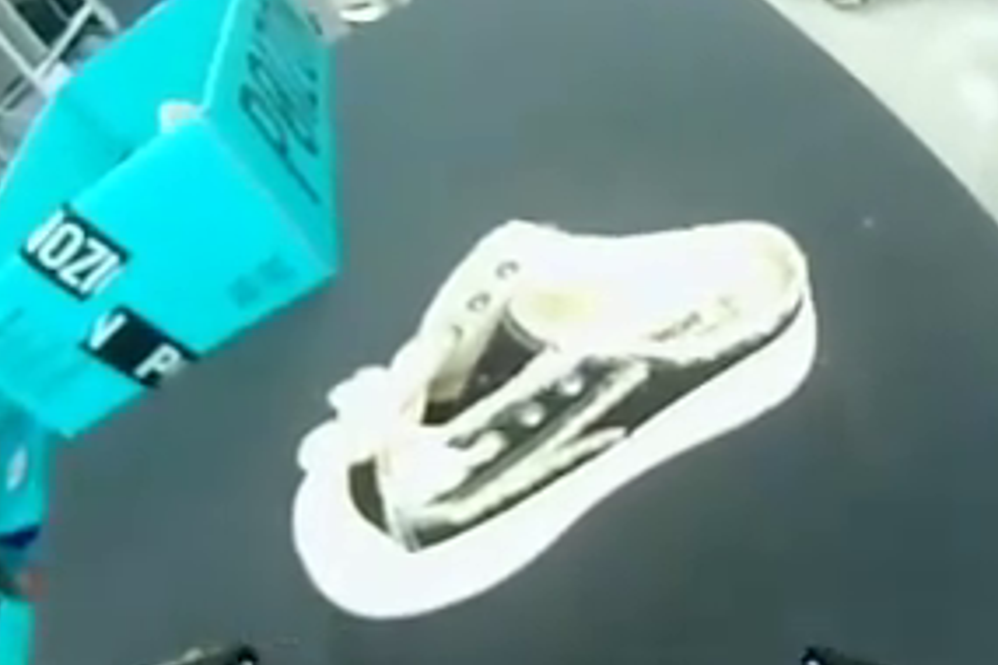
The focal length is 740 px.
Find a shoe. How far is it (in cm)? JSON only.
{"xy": [569, 358], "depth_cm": 25.1}
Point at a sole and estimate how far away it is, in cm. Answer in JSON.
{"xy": [358, 568], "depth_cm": 31.1}
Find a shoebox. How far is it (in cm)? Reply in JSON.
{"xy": [159, 218], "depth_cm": 41.2}
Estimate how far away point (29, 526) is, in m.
1.419
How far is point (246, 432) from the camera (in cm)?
44.8
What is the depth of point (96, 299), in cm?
44.1
